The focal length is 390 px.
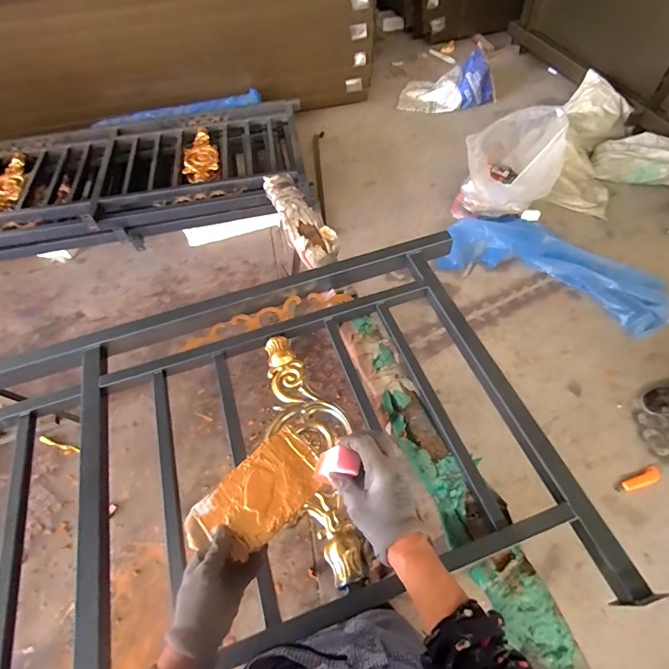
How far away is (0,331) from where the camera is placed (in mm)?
2237

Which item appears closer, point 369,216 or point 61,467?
point 61,467

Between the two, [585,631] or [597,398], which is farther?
[597,398]

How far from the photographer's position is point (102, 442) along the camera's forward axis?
844 millimetres

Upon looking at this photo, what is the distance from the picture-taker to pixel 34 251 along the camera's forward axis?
89.46 inches

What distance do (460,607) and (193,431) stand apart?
4.966 ft

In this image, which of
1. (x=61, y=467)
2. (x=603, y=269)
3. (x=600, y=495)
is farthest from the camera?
(x=603, y=269)

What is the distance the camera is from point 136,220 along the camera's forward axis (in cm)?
215.8

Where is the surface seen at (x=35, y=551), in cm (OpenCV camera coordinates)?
(-111.4, 80.8, 146.0)

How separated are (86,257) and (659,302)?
3.164 m

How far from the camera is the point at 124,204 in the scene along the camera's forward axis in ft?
7.128

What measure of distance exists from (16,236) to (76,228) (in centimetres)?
34.1

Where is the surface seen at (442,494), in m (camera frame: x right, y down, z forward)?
(0.207, 0.306, 0.750)

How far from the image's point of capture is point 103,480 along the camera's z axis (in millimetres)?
808

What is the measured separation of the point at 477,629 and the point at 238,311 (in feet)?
2.744

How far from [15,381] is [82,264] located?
1.776m

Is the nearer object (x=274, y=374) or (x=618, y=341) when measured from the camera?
(x=274, y=374)

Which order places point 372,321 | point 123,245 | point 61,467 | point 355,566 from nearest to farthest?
point 355,566 < point 372,321 < point 61,467 < point 123,245

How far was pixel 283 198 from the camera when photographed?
1.346 m

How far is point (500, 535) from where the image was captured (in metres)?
0.668

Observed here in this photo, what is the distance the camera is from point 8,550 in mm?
747

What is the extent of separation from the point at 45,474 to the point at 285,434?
160.8cm

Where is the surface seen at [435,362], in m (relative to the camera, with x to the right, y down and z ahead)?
(0.467, 0.131, 1.812)
